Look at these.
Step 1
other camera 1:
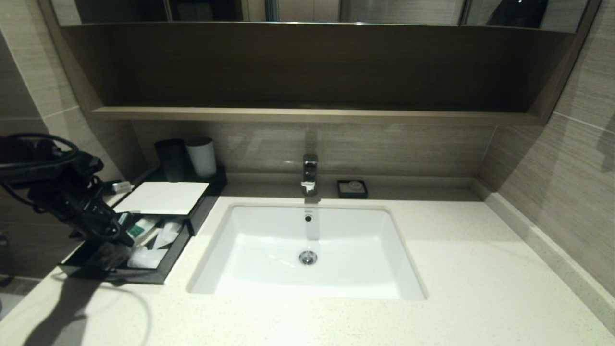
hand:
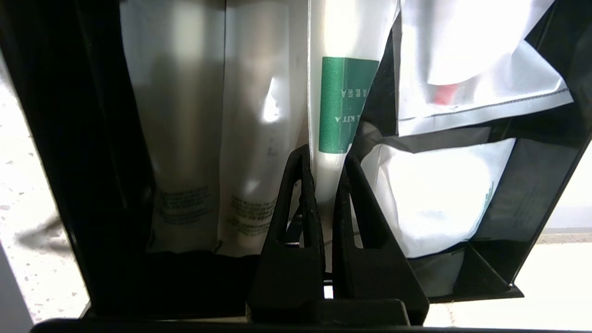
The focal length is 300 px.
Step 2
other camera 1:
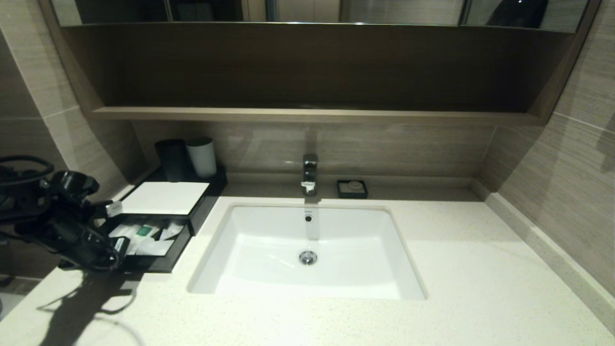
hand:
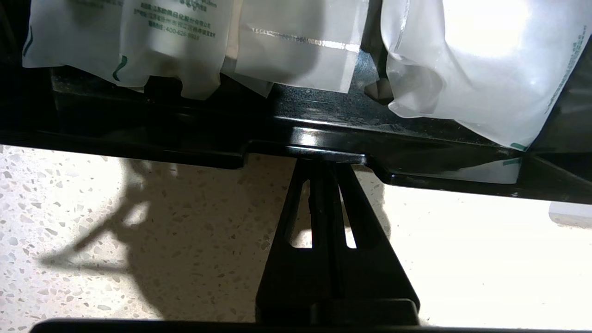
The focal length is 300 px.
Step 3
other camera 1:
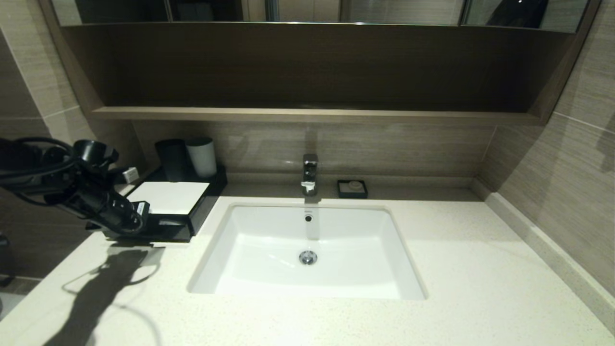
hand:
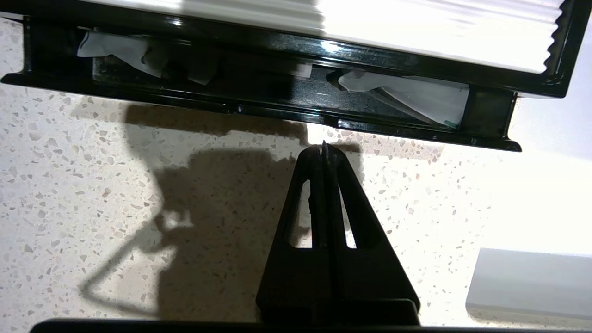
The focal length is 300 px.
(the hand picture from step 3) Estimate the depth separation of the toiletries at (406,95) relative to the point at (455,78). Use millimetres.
21 mm
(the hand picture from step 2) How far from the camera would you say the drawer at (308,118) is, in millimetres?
137 mm
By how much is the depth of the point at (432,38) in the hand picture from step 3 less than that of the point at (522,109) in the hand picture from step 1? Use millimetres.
20 mm
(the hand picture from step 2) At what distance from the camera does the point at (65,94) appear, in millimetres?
121 mm
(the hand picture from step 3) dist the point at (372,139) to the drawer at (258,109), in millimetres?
83 mm
